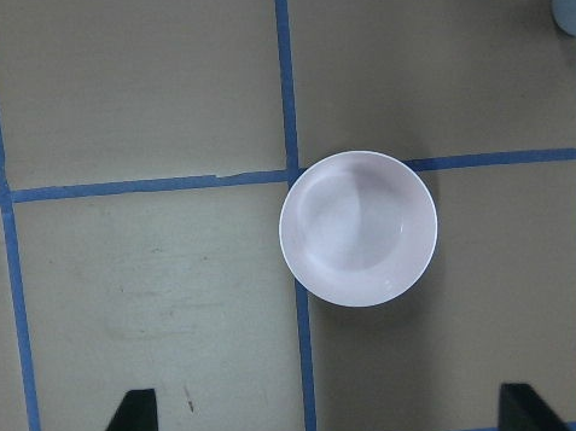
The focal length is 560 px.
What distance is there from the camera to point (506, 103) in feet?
1.49

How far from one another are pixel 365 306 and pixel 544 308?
0.534 feet

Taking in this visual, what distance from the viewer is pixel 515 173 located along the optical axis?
46.2 cm

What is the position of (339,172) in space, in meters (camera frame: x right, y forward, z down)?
(0.042, 0.451, -0.035)

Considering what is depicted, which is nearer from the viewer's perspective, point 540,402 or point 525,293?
point 540,402

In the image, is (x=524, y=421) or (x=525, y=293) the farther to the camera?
(x=525, y=293)

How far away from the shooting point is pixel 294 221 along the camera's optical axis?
1.498 feet

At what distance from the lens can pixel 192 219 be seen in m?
0.47

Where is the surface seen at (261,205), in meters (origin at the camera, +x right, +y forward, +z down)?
(-0.022, 0.465, -0.008)

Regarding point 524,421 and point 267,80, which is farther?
point 267,80

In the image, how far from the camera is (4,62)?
44.6cm

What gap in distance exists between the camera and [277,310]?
0.48m

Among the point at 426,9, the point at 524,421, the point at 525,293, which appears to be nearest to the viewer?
the point at 524,421

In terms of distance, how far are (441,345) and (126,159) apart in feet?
1.01

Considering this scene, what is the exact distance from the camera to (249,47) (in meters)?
0.45

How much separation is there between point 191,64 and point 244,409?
0.30 meters

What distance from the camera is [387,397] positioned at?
1.609 feet

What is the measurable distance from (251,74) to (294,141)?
6.4cm

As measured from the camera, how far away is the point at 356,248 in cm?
46.7

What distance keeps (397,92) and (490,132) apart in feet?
0.27

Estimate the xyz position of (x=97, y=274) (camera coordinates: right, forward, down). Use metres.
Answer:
(-0.161, 0.473, 0.050)

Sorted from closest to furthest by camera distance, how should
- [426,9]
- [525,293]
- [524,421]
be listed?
[524,421] < [426,9] < [525,293]

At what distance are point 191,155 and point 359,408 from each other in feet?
0.86
